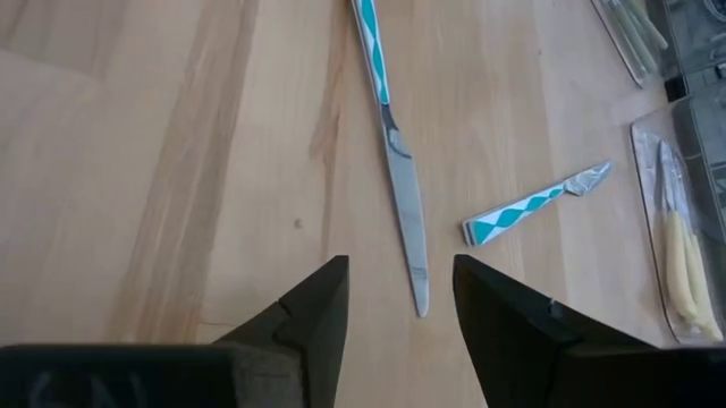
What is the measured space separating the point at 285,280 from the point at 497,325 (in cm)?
9.1

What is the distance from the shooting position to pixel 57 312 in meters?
0.11

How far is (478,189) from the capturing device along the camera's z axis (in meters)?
0.23

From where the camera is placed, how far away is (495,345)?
79 mm

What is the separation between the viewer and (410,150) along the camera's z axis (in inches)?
7.96

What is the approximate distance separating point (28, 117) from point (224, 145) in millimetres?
59

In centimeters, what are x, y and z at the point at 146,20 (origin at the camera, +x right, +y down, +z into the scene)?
(-8.4, -7.2, 14.1)

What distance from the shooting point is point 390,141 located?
0.19 meters

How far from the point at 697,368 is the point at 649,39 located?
1.931ft

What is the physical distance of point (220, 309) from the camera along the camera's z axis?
5.15 inches

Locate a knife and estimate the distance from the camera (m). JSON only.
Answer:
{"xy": [391, 149], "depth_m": 0.191}

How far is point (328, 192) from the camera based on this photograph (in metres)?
0.17

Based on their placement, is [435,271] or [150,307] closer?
[150,307]

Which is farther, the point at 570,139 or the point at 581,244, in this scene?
the point at 570,139

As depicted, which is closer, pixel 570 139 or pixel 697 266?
pixel 570 139

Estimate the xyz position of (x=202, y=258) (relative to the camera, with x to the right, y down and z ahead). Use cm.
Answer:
(-5.8, 1.9, 13.2)

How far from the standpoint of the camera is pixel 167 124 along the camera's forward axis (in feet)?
0.45

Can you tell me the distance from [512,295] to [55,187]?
0.442 ft
